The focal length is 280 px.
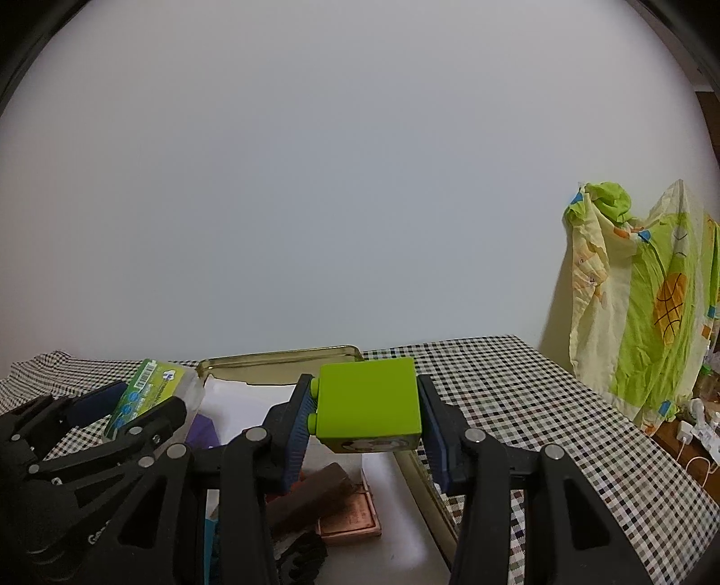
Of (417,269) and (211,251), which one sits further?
(417,269)

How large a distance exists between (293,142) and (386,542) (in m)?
0.420

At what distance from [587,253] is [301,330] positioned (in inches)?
20.76

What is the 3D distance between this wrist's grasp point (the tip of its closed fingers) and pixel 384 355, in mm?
280

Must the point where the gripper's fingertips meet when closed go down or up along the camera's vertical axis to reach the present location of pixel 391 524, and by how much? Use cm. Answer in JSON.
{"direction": "down", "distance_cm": 11.2}

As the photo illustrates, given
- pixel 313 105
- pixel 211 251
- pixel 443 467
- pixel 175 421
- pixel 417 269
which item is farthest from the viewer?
pixel 417 269

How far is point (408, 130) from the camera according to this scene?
1.055 feet

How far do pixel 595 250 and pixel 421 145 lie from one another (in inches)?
14.98

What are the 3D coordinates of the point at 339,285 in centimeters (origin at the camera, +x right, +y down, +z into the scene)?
(-2.8, -3.0, 38.0)

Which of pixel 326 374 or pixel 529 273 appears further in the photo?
pixel 529 273

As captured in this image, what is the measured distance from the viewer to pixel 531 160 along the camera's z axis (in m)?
0.360

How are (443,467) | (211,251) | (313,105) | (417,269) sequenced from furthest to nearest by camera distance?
(417,269) → (211,251) → (313,105) → (443,467)

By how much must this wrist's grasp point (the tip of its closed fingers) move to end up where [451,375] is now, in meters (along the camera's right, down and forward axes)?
(0.118, 0.053, 0.214)

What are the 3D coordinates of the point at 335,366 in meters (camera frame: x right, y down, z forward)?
(-0.009, 0.022, 0.104)

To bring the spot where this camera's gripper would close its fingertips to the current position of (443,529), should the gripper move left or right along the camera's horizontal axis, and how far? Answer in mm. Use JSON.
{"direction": "right", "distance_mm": 55}

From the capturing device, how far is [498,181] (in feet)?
1.200

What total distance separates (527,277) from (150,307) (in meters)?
0.634

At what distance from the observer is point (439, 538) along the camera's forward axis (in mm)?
130

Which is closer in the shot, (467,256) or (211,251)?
(211,251)

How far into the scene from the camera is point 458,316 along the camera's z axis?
0.429 metres

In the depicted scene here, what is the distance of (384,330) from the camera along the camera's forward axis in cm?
41.3

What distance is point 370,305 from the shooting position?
0.397 m

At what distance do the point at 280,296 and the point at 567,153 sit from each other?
0.586 m

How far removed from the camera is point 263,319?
376 millimetres

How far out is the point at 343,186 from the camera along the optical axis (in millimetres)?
337

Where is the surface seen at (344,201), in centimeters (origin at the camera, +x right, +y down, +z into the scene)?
(-2.2, -13.9, 34.4)

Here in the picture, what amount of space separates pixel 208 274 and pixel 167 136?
8.78 inches
